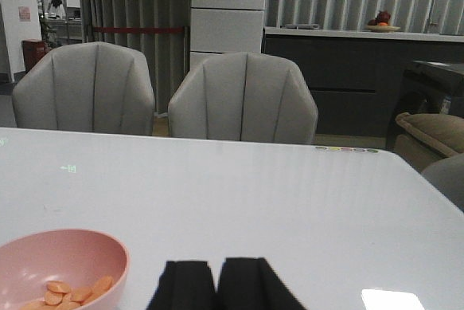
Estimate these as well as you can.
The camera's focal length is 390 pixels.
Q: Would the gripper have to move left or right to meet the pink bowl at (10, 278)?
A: left
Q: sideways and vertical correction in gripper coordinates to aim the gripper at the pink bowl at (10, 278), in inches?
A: left: 7.1 inches, down: 5.3 inches
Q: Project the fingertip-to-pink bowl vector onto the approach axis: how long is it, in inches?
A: 8.0 inches
